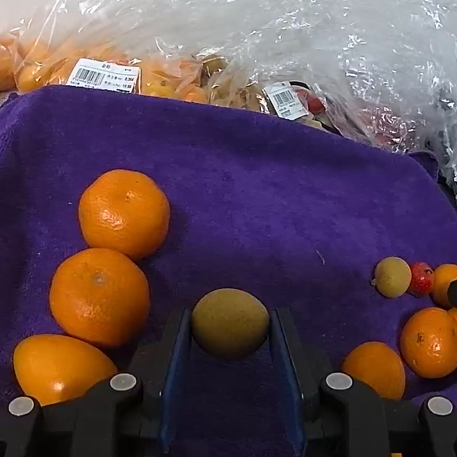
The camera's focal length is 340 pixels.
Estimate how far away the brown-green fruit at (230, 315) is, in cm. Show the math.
True span ≈ 2.4 cm
Endpoints: (230, 288), (230, 359)
Apparent span = 359 - 288 = 71 px
Depth = focal length * true span / apparent span = 340 * 2.4 / 71 = 11.5 cm
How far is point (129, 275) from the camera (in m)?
0.126
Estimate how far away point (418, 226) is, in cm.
25.5
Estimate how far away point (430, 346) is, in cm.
15.0
